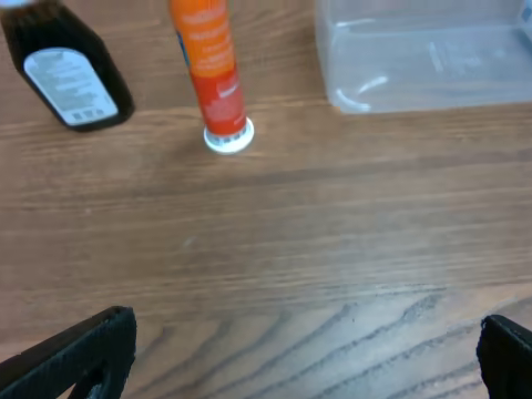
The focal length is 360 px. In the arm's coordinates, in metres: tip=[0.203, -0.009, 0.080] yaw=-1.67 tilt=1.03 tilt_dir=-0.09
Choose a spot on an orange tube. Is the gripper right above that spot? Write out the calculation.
Orange tube: at (208, 67)
Spot straight below the gripper: (305, 374)
Error right in the image ≈ -0.051 m
Error up in the image ≈ 0.140 m
Image right, in the arm's axes = (cos(yaw), sin(yaw)) = (cos(-1.67), sin(-1.67)) = (-0.099, -0.995)
Image up, in the arm's axes = (-sin(yaw), cos(yaw)) = (0.995, -0.099)
Move = error right * image right + error up * image up = -0.051 * (-0.099, -0.995) + 0.140 * (0.995, -0.099) = (0.144, 0.037) m
Goal = tip + move = (0.203, -0.009) + (0.144, 0.037) = (0.347, 0.028) m
Length of the move = sqrt(0.144^2 + 0.037^2) = 0.149 m
Lined up (within 0.02 m)? 0.149 >= 0.02, so no
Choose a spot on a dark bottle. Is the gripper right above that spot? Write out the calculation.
Dark bottle: at (61, 77)
Spot straight below the gripper: (305, 374)
Error right in the image ≈ -0.150 m
Error up in the image ≈ 0.158 m
Image right, in the arm's axes = (cos(yaw), sin(yaw)) = (cos(-1.67), sin(-1.67)) = (-0.099, -0.995)
Image up, in the arm's axes = (-sin(yaw), cos(yaw)) = (0.995, -0.099)
Move = error right * image right + error up * image up = -0.150 * (-0.099, -0.995) + 0.158 * (0.995, -0.099) = (0.172, 0.134) m
Goal = tip + move = (0.203, -0.009) + (0.172, 0.134) = (0.375, 0.125) m
Length of the move = sqrt(0.172^2 + 0.134^2) = 0.218 m
Lined up (within 0.02 m)? 0.218 >= 0.02, so no
